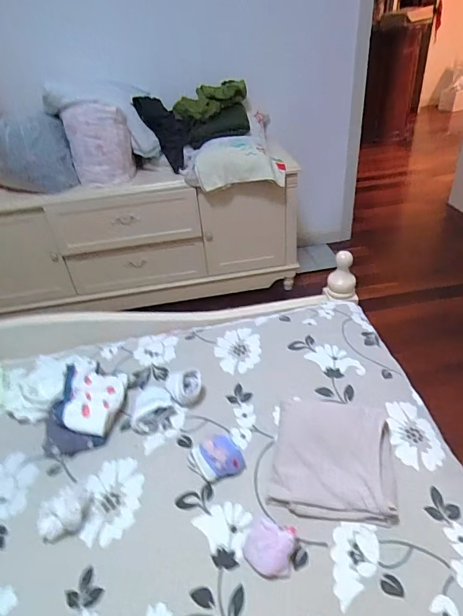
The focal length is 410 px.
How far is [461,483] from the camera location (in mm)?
681

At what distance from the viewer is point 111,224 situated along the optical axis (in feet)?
5.418

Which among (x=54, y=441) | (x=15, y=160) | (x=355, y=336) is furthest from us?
(x=15, y=160)

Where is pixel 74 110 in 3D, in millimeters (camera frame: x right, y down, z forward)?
(-553, -698, 1429)

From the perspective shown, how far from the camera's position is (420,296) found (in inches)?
77.54

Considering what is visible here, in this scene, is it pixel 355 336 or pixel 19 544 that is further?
pixel 355 336

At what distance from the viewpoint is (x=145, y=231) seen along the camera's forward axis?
5.584 feet

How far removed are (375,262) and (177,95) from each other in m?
1.289

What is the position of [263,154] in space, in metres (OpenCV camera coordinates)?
(0.127, -0.608, 1.602)

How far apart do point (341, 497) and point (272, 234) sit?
134.6 centimetres

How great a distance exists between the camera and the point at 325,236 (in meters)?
2.424

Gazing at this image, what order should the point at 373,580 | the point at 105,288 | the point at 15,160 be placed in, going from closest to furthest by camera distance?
the point at 373,580, the point at 15,160, the point at 105,288

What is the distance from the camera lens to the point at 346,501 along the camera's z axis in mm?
638

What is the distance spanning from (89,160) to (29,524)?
4.147ft

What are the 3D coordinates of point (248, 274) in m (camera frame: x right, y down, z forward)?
(0.080, -0.161, 1.934)

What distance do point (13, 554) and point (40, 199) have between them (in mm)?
1267

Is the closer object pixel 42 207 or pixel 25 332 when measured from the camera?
pixel 25 332

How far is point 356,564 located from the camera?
0.589 m

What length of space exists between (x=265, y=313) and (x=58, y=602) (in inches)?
28.78

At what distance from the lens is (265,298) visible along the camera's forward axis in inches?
79.73

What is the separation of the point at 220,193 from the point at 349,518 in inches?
50.82

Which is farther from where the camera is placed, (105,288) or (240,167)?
(105,288)

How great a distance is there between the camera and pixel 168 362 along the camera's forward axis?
941mm
